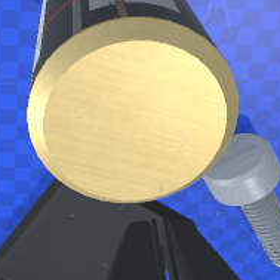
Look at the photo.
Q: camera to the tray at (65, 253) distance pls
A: Looks like 12.8 inches.
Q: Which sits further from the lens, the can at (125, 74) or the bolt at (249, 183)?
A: It's the bolt.
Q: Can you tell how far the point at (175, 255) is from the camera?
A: 3.3 inches, roughly.
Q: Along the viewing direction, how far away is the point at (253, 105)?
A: 11.4 inches from the camera.
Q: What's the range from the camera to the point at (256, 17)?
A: Somewhere near 10.4 inches.
